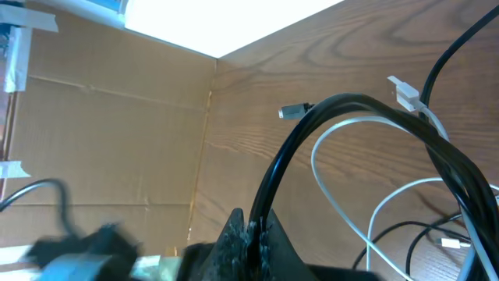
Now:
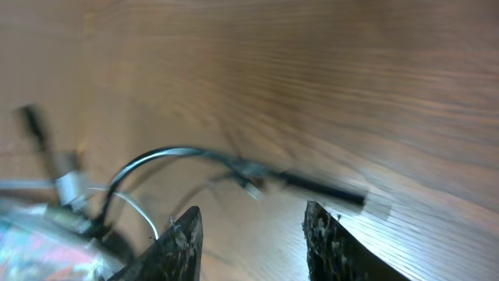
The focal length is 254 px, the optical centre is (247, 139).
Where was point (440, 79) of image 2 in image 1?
out of view
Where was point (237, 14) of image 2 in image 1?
[380, 81]
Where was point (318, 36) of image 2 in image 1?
[484, 92]
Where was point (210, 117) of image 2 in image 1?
[355, 169]
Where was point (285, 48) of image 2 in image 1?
[443, 105]
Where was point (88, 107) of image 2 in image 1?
[204, 167]
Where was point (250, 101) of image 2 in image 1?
[405, 152]
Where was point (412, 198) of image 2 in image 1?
out of view
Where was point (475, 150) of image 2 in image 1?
out of view
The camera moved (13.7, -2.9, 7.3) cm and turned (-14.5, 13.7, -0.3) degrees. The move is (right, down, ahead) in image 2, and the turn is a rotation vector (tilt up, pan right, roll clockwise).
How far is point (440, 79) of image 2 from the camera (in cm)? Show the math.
Same point in image 1: out of view, so can't triangulate
Depth by eye ~ 19.9 cm
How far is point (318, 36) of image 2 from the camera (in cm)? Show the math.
Same point in image 1: (484, 92)
Lens distortion: small
Without the rotation = (484, 92) rotated by (14.5, -13.7, 0.3) degrees = (402, 36)
Shift in x = 402 - 318 = 84 px
Pixels from centre = 402 - 247 = 155 px
Depth = (focal length * move right - pixels from centre * move ahead) / shift = (254 * 13.7 - 155 * 7.3) / 84 = (3479.8 - 1131.5) / 84 = 2348.3 / 84 = 28.0 cm
